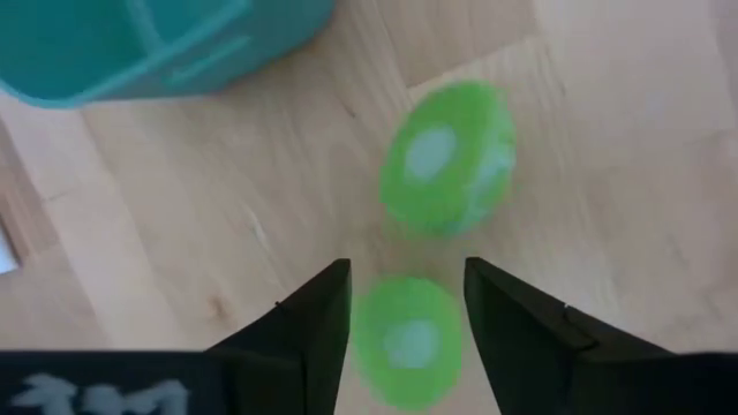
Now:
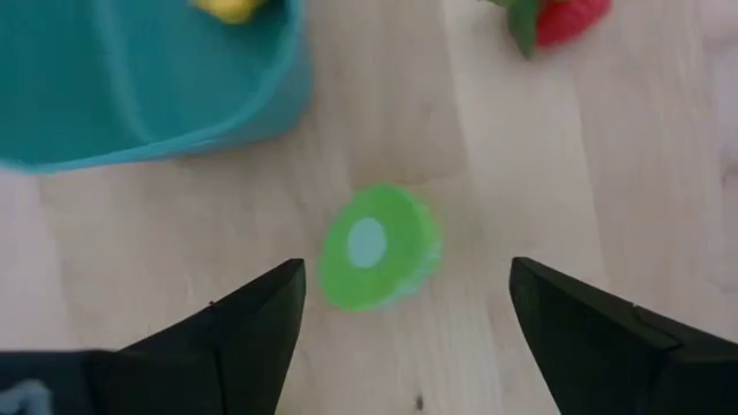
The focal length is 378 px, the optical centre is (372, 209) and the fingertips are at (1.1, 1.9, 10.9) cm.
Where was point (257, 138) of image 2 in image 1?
[292, 44]
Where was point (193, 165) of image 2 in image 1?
[229, 96]
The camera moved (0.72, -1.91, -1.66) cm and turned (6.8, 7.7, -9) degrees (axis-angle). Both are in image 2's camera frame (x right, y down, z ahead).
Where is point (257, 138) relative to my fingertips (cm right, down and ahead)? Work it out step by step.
Same point in image 1: (292, 44)
Lens distortion: small
With the camera's turn undone = (292, 44) rotated by (-6.8, -7.7, 9) degrees = (266, 76)
Parallax in y = 76 − 138 = -62 px
Pixels from centre = 76 − 209 = -133 px
Depth = (focal length × move down − pixels from centre × move ahead) ÷ parallax = (378 × (-1.91) − (-133) × (-1.66)) ÷ (-62) = (-721.98 − 220.78) ÷ (-62) = -942.76 ÷ (-62) = 15.2 cm
Right of the camera = (x − centre x) × depth ÷ focal length = (257 − 372) × 15.2 ÷ 378 = -4.6 cm
Down from the camera = (y − centre y) × depth ÷ focal length = (138 − 209) × 15.2 ÷ 378 = -2.9 cm
From the fingertips = (right, down, depth) − fingertips = (-4.6, -2.9, 15.2) − (1.1, 1.9, 10.9) = (-5.7, -4.8, 4.3) cm
Would closing now pinch that exact spot? no
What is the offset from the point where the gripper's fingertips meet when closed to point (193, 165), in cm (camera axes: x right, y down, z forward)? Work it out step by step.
Same point in image 1: (229, 96)
Lens distortion: small
With the camera's turn undone = (229, 96) rotated by (-6.8, -7.7, 9) degrees = (190, 113)
Parallax in y = 113 − 165 = -52 px
Pixels from centre = 113 − 209 = -96 px
Depth = (focal length × move down − pixels from centre × move ahead) ÷ parallax = (378 × (-1.91) − (-96) × (-1.66)) ÷ (-52) = (-721.98 − 159.36) ÷ (-52) = -881.34 ÷ (-52) = 16.9 cm
Right of the camera = (x − centre x) × depth ÷ focal length = (193 − 372) × 16.9 ÷ 378 = -8.0 cm
Down from the camera = (y − centre y) × depth ÷ focal length = (165 − 209) × 16.9 ÷ 378 = -2.0 cm
From the fingertips = (right, down, depth) − fingertips = (-8.0, -2.0, 16.9) − (1.1, 1.9, 10.9) = (-9.1, -3.9, 6.0) cm
Would closing now pinch that exact spot? no
